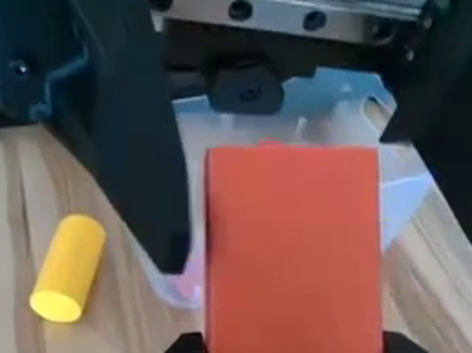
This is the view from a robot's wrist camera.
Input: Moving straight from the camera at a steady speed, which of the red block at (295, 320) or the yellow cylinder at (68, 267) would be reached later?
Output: The yellow cylinder
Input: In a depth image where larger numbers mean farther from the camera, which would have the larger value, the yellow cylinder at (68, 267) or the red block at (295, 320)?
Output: The yellow cylinder
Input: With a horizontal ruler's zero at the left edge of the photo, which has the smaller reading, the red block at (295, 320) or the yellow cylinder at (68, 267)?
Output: The yellow cylinder
